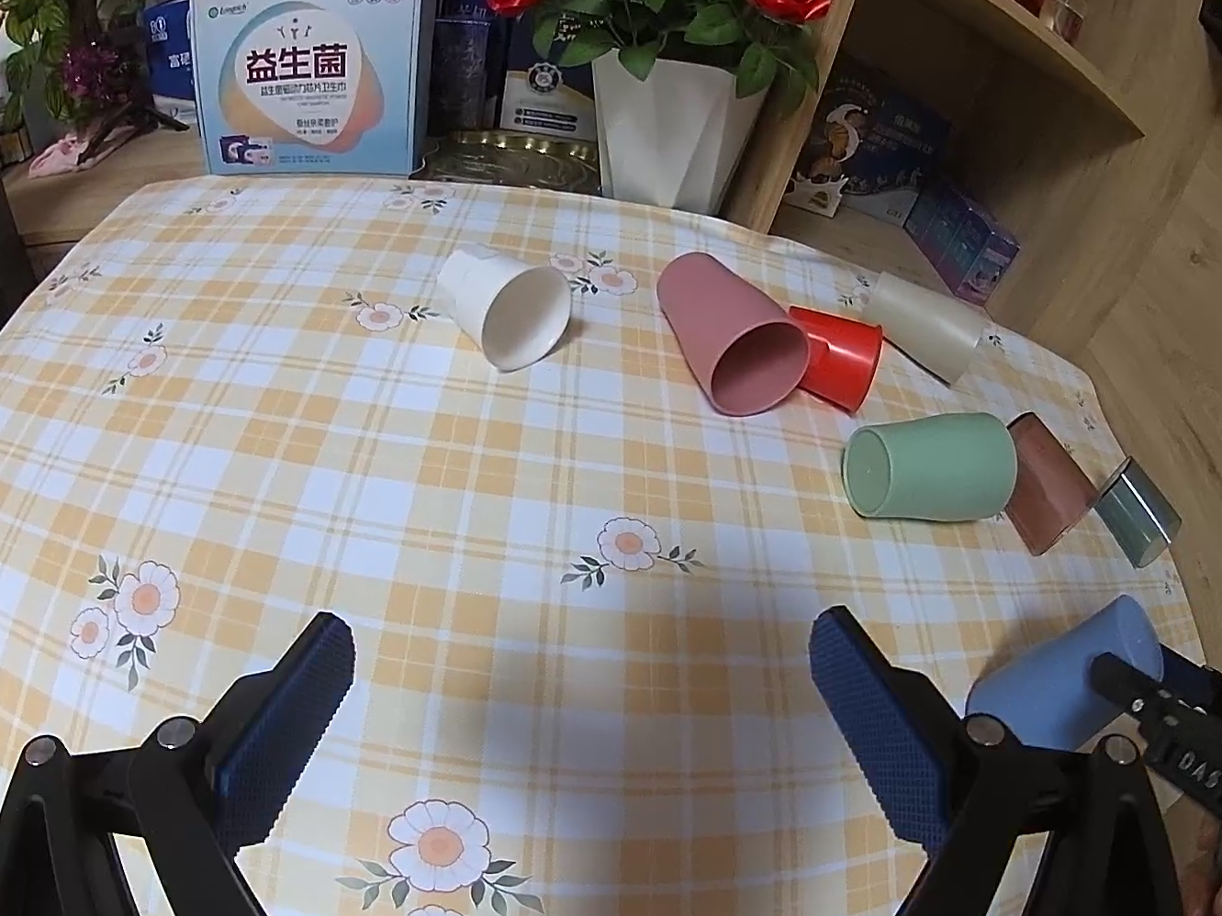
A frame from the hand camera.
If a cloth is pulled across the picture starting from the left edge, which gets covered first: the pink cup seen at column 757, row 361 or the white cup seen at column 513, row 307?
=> the white cup
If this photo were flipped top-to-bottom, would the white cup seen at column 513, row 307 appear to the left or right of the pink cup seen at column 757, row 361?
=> left
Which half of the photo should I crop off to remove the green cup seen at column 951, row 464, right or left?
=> right
